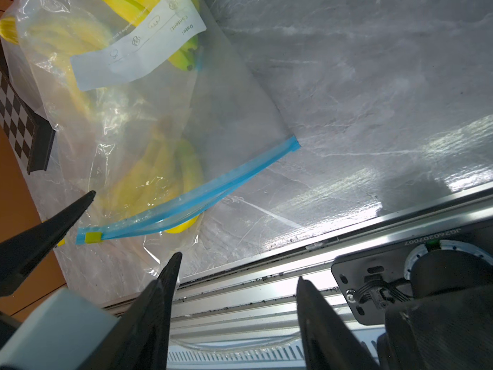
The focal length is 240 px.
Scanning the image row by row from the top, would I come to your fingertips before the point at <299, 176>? No.
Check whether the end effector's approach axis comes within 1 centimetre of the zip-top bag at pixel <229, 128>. No.
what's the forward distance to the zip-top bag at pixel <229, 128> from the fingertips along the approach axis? Roughly 23.7 centimetres.
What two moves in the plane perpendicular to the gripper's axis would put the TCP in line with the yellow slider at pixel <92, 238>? 12.6 centimetres left, 6.7 centimetres down.
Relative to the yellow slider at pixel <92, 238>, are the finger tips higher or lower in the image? Lower.
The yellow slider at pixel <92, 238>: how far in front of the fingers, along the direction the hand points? Roughly 9.7 centimetres.
